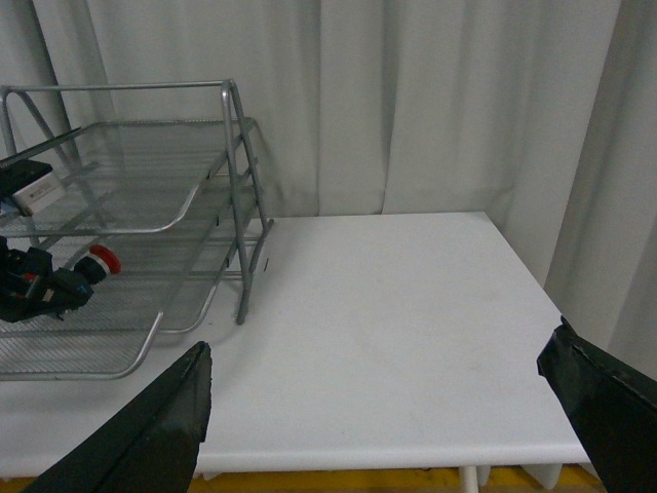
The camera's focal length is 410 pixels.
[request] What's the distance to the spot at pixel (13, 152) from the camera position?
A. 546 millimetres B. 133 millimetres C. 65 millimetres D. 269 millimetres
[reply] A
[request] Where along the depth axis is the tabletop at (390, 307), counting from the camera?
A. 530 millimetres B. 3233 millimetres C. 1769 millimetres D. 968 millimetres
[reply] A
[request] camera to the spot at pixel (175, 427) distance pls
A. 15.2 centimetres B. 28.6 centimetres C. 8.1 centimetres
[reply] C
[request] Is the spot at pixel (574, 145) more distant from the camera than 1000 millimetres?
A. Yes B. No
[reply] B
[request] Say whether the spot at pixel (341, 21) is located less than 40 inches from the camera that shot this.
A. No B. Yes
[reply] B
